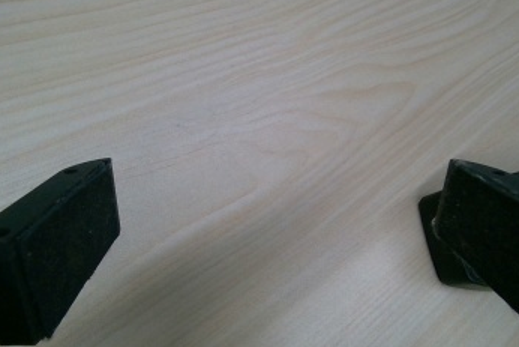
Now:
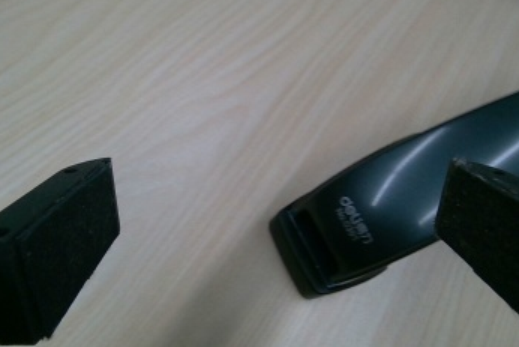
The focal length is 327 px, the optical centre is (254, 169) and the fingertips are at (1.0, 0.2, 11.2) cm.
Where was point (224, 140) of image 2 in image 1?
[389, 109]
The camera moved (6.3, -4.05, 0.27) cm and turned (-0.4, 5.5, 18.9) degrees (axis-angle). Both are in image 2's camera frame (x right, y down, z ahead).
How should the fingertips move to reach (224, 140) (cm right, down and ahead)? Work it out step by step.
Match in image 1: (389, 109)
Lens distortion: small
Without the rotation = (389, 109) rotated by (0.4, -5.5, -18.9) degrees = (328, 74)
Disparity in x = 328 - 224 = 104 px
Pixels from centre = 328 - 254 = 74 px
Depth = (focal length * move right - pixels from centre * move ahead) / disparity = (327 * 6.3 - 74 * 0.27) / 104 = (2060.1 - 19.98) / 104 = 2040.12 / 104 = 19.6 cm
Right of the camera = (x - centre x) * depth / focal length = (224 - 254) * 19.6 / 327 = -1.8 cm
Down from the camera = (y - centre y) * depth / focal length = (140 - 169) * 19.6 / 327 = -1.7 cm
Offset = (right, down, depth) - fingertips = (-1.8, -1.7, 19.6) - (1.0, 0.2, 11.2) = (-2.8, -1.9, 8.4) cm
Would the fingertips close on that exact spot? no
